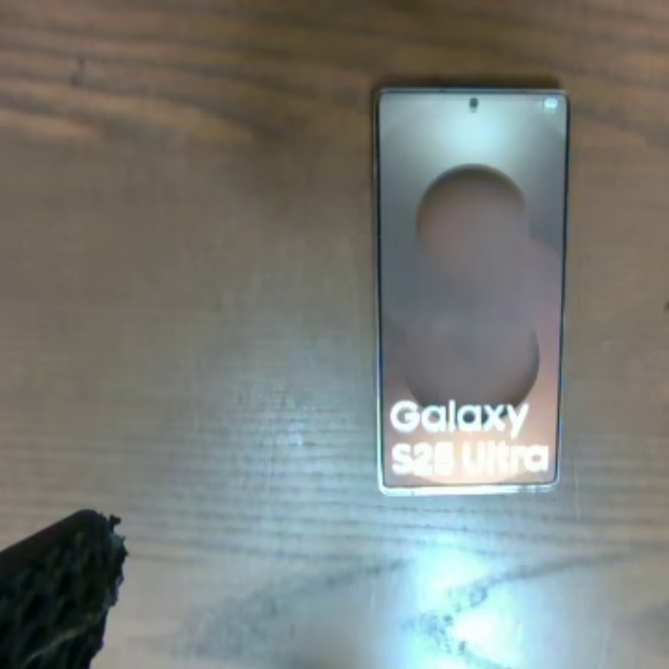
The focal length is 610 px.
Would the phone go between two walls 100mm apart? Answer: yes
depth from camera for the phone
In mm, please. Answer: 233
